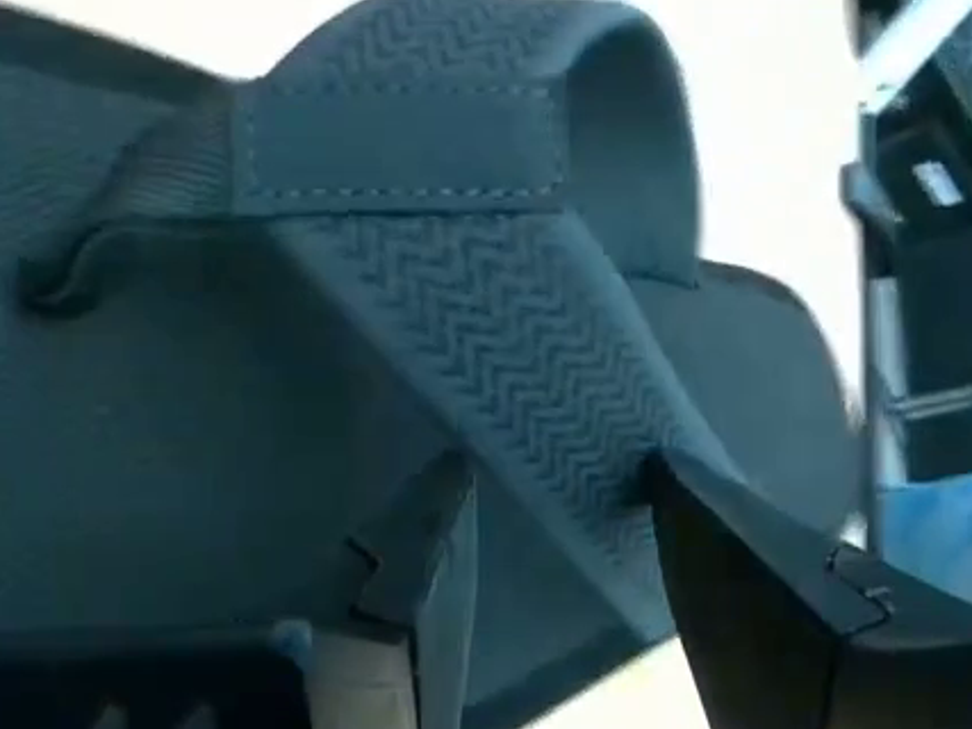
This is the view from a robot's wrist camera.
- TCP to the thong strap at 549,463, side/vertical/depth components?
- Left 0.3 cm / up 0.6 cm / back 0.8 cm
